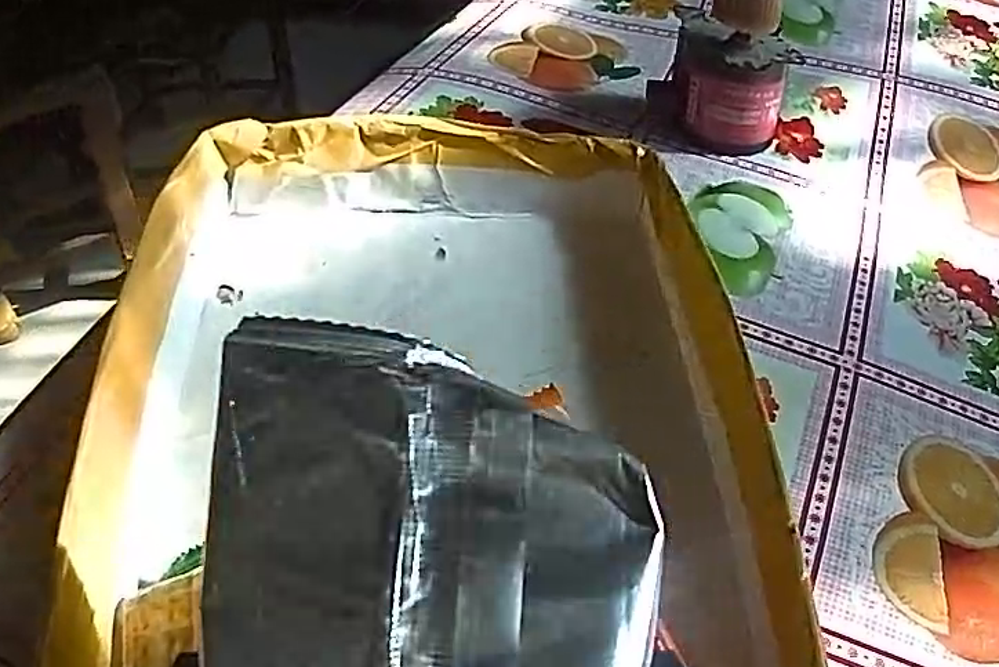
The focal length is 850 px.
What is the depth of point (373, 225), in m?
0.339
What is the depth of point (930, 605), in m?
0.231
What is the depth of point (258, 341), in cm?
13.0
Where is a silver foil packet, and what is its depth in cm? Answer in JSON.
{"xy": [433, 566], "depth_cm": 10.5}
